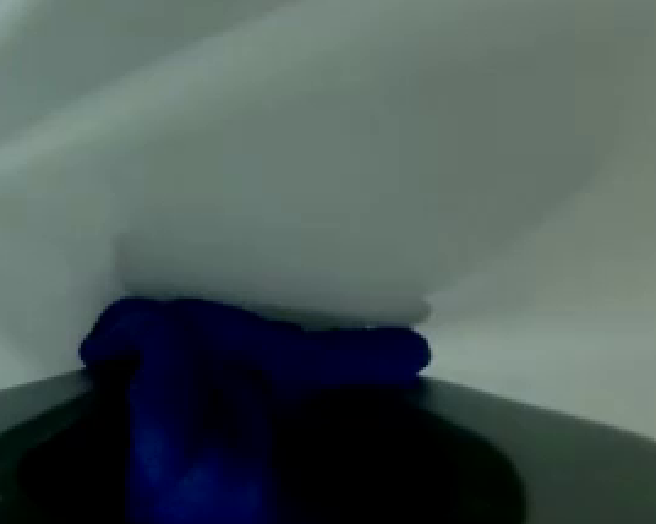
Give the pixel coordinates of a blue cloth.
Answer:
(204, 510)

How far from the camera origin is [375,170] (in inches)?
3.71

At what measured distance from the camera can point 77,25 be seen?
2.55 inches

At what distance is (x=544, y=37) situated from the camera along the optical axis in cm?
8.0

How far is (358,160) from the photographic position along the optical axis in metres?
0.093

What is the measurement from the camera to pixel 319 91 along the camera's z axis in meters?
0.084

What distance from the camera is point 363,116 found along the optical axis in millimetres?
88

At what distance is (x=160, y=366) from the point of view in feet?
0.280
